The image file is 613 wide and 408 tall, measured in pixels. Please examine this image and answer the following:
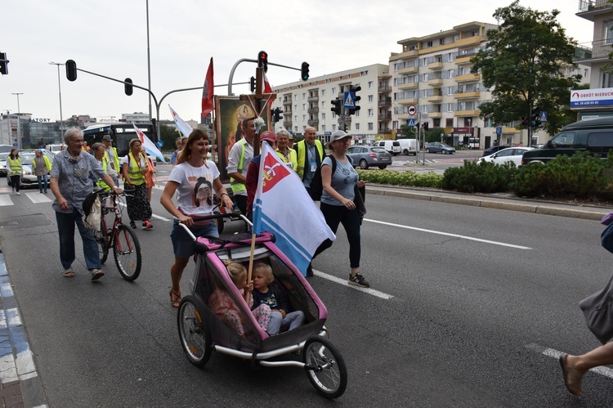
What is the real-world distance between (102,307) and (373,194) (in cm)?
1149

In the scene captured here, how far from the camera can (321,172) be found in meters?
5.50

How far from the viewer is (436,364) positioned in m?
3.83

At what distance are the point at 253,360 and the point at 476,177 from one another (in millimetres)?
11940

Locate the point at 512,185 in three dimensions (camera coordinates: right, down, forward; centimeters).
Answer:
(556, -51, 1329)

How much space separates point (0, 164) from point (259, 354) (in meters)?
33.2

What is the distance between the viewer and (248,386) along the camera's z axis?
357 cm

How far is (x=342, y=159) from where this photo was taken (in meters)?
5.62

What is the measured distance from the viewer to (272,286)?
3.89 metres

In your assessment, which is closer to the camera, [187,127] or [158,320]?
[158,320]

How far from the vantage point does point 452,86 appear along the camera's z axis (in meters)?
78.6

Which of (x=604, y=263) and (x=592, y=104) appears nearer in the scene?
(x=604, y=263)

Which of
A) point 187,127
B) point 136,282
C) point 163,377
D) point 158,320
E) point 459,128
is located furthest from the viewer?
point 459,128

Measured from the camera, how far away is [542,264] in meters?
6.68

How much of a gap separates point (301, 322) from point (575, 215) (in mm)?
8971

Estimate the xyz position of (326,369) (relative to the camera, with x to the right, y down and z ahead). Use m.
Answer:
(0.14, 1.12, 3.34)

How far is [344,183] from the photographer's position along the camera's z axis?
5.55 m

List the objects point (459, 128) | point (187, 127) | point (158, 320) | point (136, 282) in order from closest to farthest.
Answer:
point (158, 320), point (136, 282), point (187, 127), point (459, 128)

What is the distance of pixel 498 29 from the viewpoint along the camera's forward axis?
4003cm

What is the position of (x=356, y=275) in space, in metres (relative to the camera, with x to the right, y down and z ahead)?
(0.60, 0.86, 5.90)

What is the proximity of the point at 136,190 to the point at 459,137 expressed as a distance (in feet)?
238

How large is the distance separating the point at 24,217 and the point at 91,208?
766cm

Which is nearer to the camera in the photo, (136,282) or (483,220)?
(136,282)
